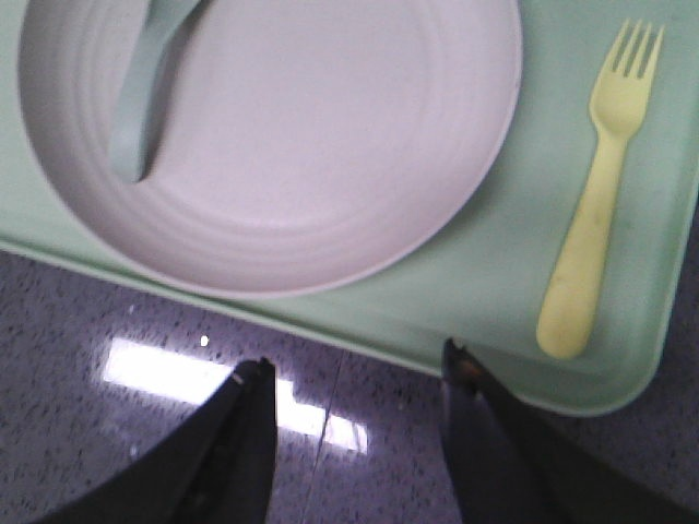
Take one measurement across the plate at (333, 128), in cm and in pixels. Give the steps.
Real size ≈ 20.5 cm
Edges: (34, 149), (498, 149)
Size in the image = 498 − 34 = 464 px
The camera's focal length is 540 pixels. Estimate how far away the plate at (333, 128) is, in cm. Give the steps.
Depth = focal length × real size ÷ size in the image = 540 × 20.5 ÷ 464 = 23.9 cm
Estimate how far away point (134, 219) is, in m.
0.256
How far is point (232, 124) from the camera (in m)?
0.268
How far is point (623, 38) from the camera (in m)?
0.259
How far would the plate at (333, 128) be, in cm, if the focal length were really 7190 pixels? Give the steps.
Depth = focal length × real size ÷ size in the image = 7190 × 20.5 ÷ 464 = 317.7 cm
